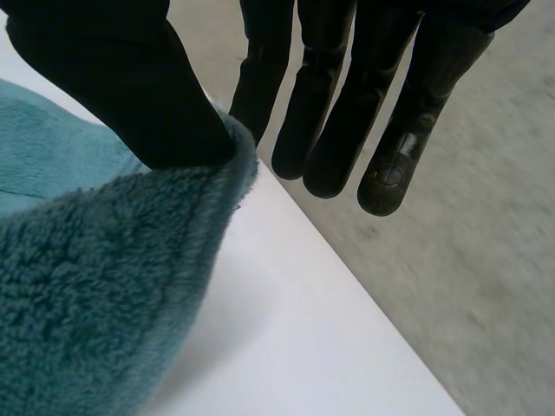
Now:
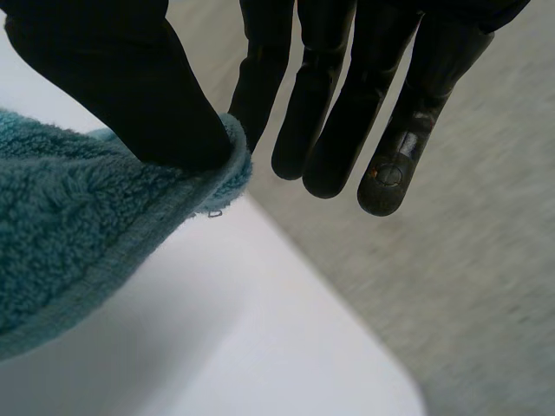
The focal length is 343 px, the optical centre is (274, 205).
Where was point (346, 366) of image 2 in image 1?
out of view
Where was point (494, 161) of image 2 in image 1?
out of view
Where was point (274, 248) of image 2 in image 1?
[359, 306]
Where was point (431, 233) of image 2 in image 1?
[543, 308]
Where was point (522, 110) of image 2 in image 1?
out of view
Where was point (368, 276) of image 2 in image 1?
[463, 348]
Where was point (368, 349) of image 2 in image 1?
out of view
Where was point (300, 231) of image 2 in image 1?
[386, 290]
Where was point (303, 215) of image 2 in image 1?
[391, 273]
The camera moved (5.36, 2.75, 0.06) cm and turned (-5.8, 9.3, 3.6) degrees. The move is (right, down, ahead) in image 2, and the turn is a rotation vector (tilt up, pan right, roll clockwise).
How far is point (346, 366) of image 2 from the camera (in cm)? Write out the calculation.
Match in image 1: out of view, so can't triangulate
Depth: about 49.0 cm
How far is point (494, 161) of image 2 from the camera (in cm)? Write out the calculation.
Match in image 1: out of view, so can't triangulate
Depth: about 50.9 cm
